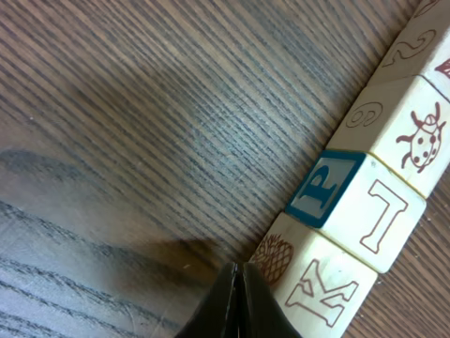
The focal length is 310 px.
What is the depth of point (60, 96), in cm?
9.9
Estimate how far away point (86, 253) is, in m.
0.105
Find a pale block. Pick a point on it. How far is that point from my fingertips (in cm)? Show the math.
Where the fingertips would meet: pixel (236, 279), depth ≈ 9.5 cm
Pale block: pixel (403, 126), depth ≈ 9.7 cm
Forward = object depth − fingertip depth = 9.7 − 9.5 = 0.2 cm
Right of the fingertips ≈ 5.3 cm
Down from the fingertips ≈ -4.8 cm
Total distance = √(forward² + right² + down²) = √(0.2² + 5.3² + (-4.8)²) = 7.2 cm
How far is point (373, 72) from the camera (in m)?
0.126
